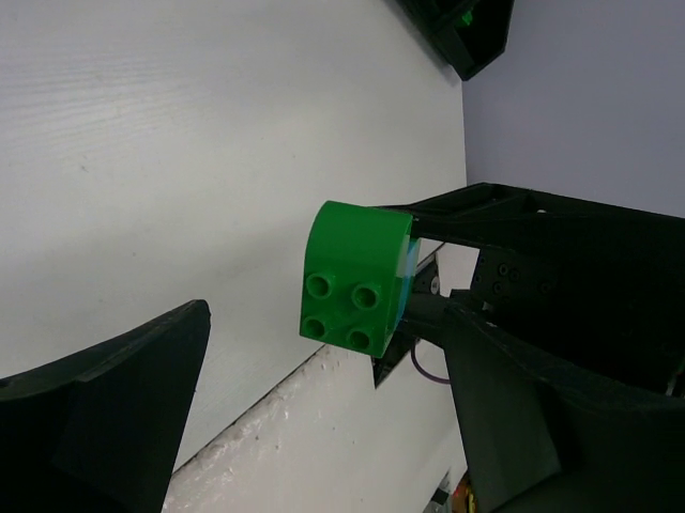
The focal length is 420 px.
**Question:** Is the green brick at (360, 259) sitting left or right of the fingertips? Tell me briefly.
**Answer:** Right, no doubt.

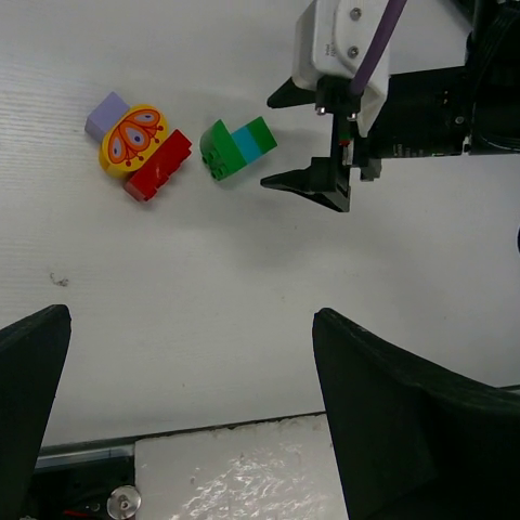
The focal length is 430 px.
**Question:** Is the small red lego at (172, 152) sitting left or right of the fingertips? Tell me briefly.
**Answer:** Left, no doubt.

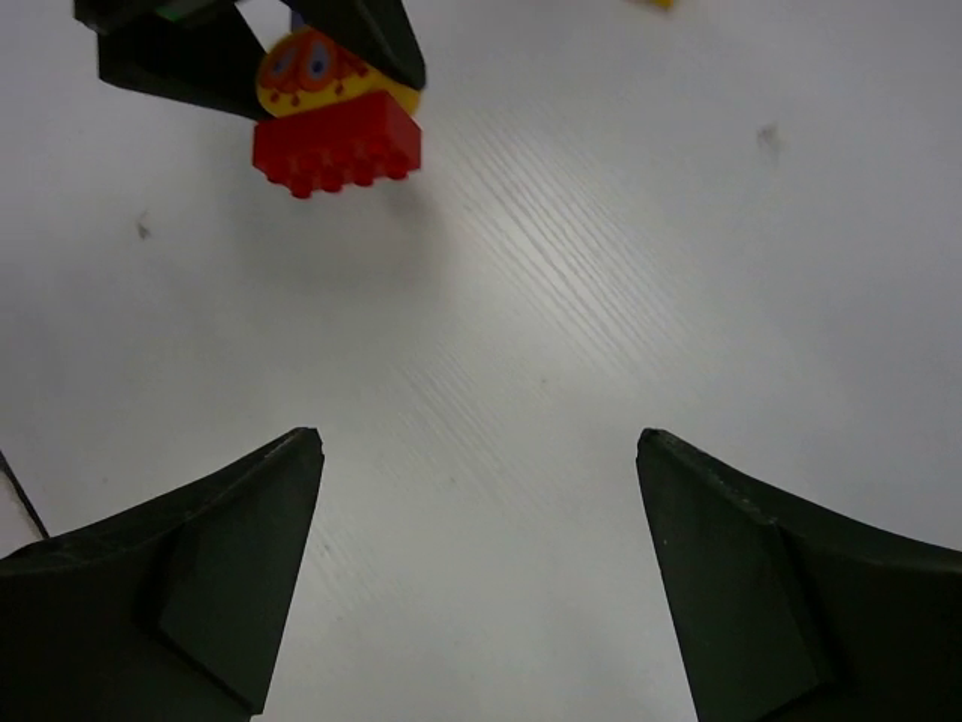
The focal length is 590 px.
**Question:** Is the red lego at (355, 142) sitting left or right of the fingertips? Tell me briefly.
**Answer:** Left, no doubt.

